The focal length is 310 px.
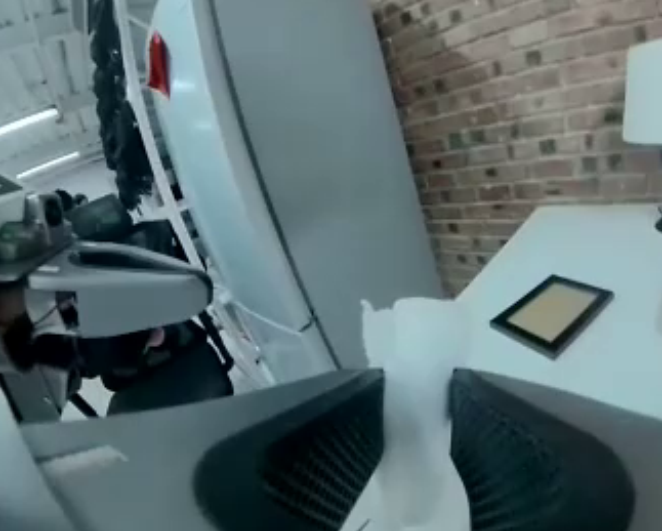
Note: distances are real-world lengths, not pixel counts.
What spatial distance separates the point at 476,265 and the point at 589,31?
0.790m

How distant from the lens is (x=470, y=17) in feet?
1.936

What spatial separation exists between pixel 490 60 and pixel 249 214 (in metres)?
0.707

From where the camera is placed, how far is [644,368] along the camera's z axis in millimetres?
214

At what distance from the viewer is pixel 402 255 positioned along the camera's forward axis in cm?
93.6

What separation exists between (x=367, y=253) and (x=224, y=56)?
0.582m

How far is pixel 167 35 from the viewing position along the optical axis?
0.602m

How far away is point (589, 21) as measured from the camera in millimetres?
382

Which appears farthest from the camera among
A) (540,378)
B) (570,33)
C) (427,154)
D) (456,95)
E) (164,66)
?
(427,154)

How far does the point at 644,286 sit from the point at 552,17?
63.3 cm

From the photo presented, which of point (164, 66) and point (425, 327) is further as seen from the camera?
point (164, 66)

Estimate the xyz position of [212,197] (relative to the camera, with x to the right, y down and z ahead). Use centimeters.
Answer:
(-30.6, -16.3, 78.6)

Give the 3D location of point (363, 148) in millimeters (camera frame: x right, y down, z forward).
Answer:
(79, -314, 793)

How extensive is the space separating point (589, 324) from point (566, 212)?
1.501 feet

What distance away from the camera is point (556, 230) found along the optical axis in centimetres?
55.5

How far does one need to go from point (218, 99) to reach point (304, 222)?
0.316 m

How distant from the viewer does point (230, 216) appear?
0.735 m

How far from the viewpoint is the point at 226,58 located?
55.0cm

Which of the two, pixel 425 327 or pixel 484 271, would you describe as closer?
pixel 425 327

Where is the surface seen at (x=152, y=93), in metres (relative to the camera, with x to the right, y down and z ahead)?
(-0.578, -0.497, 0.852)

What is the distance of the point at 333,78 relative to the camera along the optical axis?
0.704 m

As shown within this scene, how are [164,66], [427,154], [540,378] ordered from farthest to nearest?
[427,154], [164,66], [540,378]
